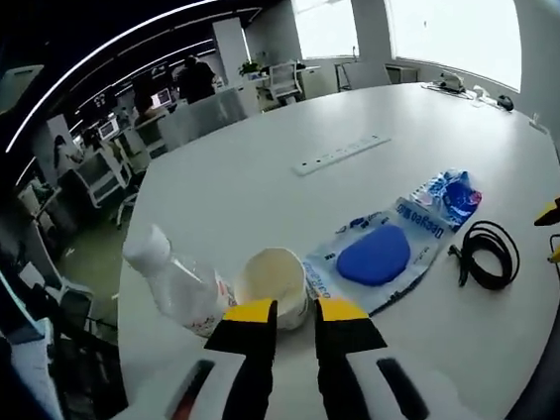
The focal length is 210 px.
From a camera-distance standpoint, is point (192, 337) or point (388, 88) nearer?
point (192, 337)

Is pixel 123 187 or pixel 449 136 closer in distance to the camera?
pixel 449 136

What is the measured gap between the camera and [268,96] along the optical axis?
10.168ft

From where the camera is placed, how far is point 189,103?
216.5 cm

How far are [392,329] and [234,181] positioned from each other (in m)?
0.431

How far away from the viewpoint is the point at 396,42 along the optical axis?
5.735 feet

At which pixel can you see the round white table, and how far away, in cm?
(230,190), 45.8 cm

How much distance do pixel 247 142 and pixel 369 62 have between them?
52.01 inches

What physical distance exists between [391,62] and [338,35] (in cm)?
124.8

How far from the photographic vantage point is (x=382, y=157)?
43.1 centimetres

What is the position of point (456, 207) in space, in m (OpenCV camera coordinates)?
(0.301, -0.004, 0.265)

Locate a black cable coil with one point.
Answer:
(488, 255)

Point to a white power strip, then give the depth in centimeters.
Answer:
(341, 154), 47.2 centimeters

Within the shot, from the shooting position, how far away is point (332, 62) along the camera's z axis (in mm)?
2965

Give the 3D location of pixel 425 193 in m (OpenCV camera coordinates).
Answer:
(0.255, -0.029, 0.304)

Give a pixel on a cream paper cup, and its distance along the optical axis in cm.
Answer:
(270, 281), 20.3 cm

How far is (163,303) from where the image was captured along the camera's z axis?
125 millimetres

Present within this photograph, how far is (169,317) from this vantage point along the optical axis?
132 millimetres

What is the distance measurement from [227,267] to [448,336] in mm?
313

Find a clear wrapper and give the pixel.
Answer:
[424,232]

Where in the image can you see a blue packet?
(450, 196)

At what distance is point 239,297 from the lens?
183mm

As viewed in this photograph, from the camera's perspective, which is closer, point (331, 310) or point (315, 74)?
point (331, 310)
